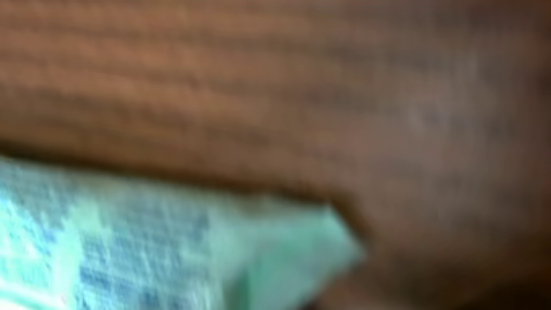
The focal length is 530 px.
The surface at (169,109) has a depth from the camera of 10.2 cm.
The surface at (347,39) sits 8.5 cm from the camera.
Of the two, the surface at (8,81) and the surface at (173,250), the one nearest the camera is the surface at (173,250).
